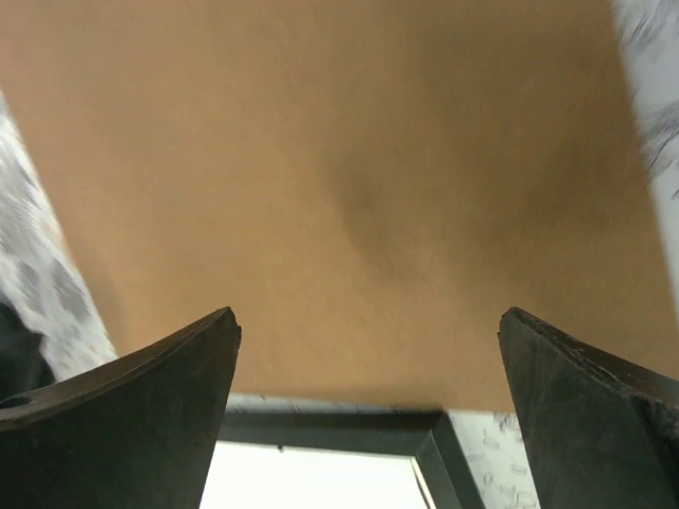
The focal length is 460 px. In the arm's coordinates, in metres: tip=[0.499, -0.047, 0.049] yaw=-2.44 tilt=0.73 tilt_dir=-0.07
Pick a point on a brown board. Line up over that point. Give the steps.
Brown board: at (348, 169)
Where the gripper would land: (431, 267)
Error right in the picture ≈ -0.039 m
Error up in the picture ≈ 0.036 m
Picture right, in the arm's axes = (cos(yaw), sin(yaw)) = (cos(-2.44), sin(-2.44)) = (-0.764, -0.645)
Picture up, in the arm's axes = (-sin(yaw), cos(yaw)) = (0.645, -0.764)
Move = error right * picture right + error up * picture up = -0.039 * (-0.764, -0.645) + 0.036 * (0.645, -0.764) = (0.053, -0.002) m
Goal = tip + move = (0.499, -0.047) + (0.053, -0.002) = (0.552, -0.049) m
Distance to move = sqrt(0.053^2 + (-0.002)^2) = 0.053 m
Lined up to begin with (within 0.02 m)? 0.053 >= 0.02, so no
